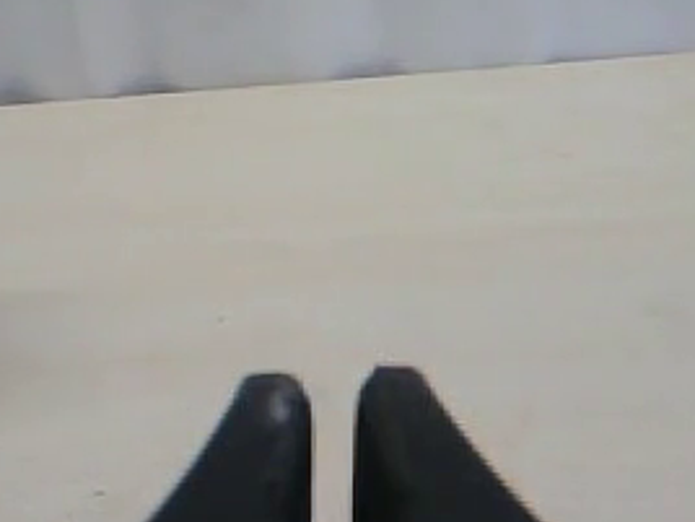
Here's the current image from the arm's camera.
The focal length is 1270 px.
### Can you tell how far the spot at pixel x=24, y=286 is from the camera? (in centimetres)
about 54.6 centimetres

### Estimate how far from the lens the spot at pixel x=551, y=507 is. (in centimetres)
about 41.8 centimetres

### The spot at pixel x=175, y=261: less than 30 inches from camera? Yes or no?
yes

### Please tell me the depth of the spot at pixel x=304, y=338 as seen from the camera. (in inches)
about 19.8 inches

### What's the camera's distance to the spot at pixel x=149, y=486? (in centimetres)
about 43.4 centimetres

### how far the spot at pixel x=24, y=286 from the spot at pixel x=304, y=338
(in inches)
about 5.1 inches

